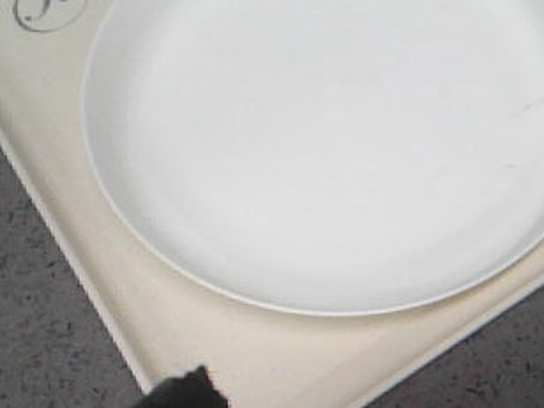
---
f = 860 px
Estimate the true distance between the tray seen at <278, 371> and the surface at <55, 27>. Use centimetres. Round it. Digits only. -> 17
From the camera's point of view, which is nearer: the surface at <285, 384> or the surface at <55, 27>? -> surface at <285, 384>
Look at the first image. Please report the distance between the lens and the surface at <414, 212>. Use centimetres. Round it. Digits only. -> 30
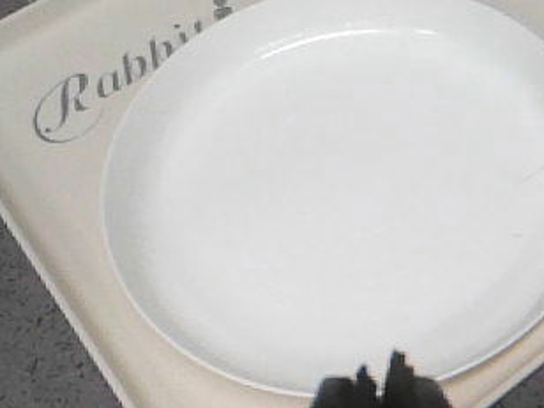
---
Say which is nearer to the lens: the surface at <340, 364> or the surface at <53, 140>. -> surface at <340, 364>
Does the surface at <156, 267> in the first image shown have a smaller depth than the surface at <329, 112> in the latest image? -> yes
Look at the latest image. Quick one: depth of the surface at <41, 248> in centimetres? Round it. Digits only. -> 34
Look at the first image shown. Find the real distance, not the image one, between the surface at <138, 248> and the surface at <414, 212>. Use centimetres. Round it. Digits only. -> 10
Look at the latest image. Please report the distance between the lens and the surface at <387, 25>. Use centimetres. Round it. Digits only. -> 37
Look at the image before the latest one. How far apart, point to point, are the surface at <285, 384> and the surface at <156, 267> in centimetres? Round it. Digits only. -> 6
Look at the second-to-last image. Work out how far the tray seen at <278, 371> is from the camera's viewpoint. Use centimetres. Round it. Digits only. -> 28
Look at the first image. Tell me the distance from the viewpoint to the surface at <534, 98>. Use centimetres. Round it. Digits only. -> 31
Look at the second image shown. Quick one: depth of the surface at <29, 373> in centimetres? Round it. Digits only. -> 32
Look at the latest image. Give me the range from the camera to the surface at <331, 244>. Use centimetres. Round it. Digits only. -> 32
